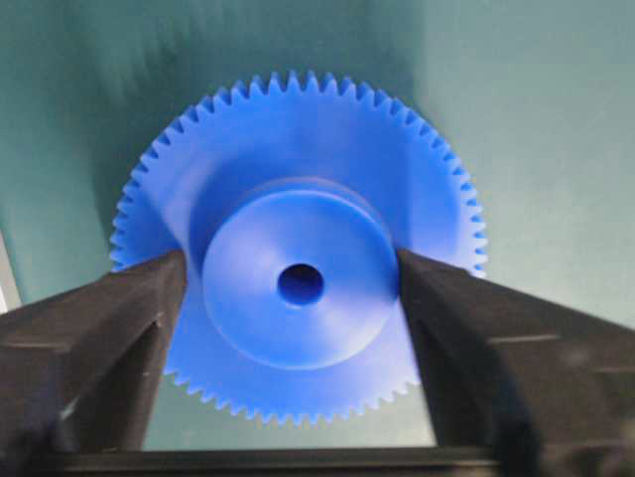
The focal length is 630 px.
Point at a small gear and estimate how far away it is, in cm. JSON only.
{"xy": [290, 186], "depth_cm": 15.8}
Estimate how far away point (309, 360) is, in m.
0.172
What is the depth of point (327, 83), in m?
0.158
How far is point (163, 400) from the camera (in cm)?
20.6
